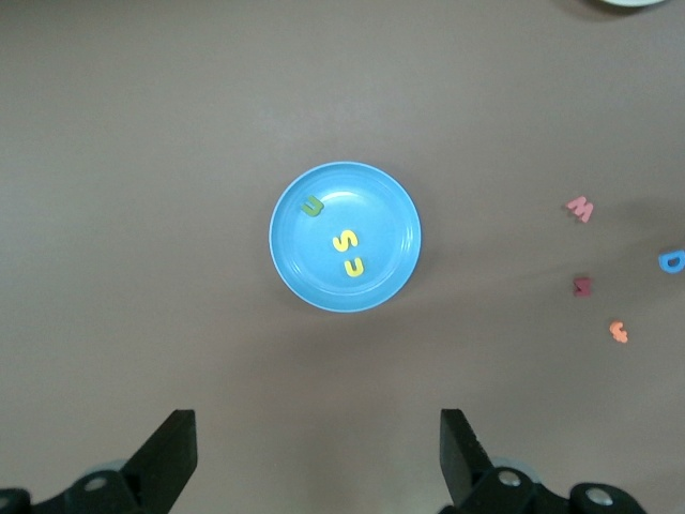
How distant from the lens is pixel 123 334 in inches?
23.12

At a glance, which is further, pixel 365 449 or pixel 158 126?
pixel 365 449

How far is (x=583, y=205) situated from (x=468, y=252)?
0.164m

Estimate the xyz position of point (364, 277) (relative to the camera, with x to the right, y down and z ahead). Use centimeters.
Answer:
(2.5, 2.2, 56.5)

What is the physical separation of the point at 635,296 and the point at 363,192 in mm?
412

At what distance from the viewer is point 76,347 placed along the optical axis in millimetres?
591

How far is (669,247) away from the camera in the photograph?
568mm

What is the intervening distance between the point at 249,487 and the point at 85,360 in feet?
1.016

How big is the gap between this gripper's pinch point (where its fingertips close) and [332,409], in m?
0.472

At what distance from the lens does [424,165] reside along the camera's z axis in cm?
54.8

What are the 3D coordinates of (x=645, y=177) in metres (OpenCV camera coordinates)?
(0.402, -0.113, 0.551)

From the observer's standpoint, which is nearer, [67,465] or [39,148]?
[39,148]

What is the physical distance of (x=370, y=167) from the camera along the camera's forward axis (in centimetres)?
52.0

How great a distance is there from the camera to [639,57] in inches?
20.62

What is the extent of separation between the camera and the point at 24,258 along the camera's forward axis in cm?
56.7

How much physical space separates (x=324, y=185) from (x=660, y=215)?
0.459 meters

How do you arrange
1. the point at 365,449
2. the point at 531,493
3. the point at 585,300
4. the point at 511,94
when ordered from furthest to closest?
the point at 365,449
the point at 585,300
the point at 511,94
the point at 531,493

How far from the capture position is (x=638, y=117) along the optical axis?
21.14 inches

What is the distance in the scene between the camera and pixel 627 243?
567mm

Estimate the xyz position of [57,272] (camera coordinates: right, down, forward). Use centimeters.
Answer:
(-40.1, 1.5, 57.1)

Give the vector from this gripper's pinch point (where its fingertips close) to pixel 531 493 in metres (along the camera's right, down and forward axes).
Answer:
(0.055, -0.007, -0.066)

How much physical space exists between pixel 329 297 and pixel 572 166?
1.209 feet

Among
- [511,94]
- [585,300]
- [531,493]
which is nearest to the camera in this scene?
[531,493]

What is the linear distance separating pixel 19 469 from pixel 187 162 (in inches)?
21.04

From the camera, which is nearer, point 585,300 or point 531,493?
point 531,493

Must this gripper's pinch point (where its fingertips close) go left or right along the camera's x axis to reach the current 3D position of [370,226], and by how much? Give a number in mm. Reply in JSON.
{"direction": "right", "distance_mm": 44}

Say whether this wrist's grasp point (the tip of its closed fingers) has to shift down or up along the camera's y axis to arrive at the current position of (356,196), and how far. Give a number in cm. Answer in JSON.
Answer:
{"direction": "up", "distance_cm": 14.8}
